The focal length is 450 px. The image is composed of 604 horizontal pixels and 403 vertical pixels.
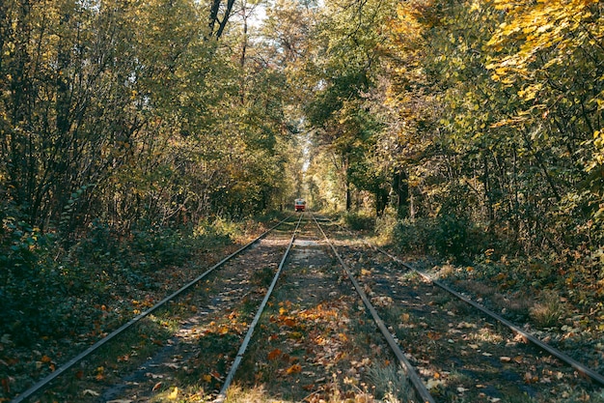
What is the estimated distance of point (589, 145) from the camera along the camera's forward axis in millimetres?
8500

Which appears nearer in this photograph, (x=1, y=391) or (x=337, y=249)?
(x=1, y=391)

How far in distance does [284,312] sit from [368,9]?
1428 cm

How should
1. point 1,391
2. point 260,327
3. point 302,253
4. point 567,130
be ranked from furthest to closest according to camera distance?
1. point 302,253
2. point 567,130
3. point 260,327
4. point 1,391

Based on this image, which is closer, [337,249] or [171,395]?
[171,395]

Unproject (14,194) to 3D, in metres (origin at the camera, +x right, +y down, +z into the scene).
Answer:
(-5.47, -0.13, 8.66)

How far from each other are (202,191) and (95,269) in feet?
36.5

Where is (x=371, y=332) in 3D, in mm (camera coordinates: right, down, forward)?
(1105, 2074, 7176)

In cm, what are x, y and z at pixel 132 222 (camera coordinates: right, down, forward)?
(-508, 64, 1361)

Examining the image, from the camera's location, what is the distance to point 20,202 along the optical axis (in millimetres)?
8719

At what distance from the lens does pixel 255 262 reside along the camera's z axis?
14867 mm

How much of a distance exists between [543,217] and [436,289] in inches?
123

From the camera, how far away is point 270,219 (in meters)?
37.9

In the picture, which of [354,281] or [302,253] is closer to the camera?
[354,281]

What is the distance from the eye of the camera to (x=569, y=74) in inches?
324

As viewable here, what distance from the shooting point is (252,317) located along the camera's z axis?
8.19 metres

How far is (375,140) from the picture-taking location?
20.7 metres

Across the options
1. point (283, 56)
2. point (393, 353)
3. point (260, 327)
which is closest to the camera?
point (393, 353)

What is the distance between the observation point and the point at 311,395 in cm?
501

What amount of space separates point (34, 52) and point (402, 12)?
10721 mm

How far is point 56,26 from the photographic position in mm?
8992

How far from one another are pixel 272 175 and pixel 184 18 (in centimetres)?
2093

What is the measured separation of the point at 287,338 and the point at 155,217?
9.88m
